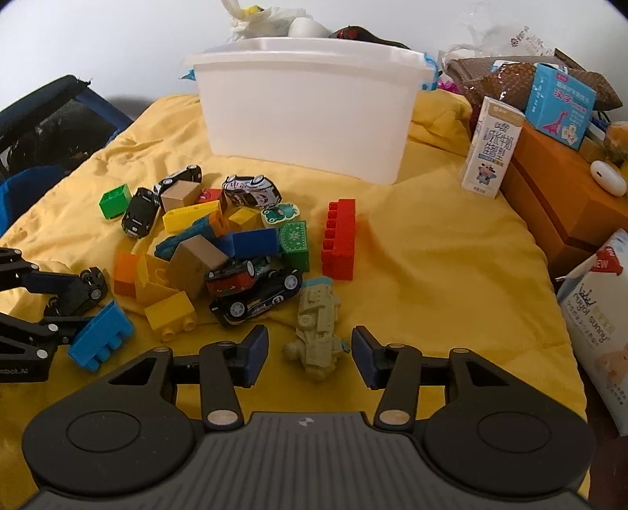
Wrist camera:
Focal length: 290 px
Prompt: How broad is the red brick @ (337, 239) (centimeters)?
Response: approximately 2.2 cm

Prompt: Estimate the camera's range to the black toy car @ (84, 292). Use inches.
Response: approximately 6.7 in

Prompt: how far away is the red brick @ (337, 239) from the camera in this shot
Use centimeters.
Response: approximately 20.6 cm

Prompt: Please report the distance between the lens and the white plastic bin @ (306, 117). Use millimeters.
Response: approximately 268 mm

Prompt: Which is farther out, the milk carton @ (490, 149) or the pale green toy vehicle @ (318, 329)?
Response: the milk carton

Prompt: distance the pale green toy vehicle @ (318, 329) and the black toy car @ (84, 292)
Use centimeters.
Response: approximately 17.6 cm

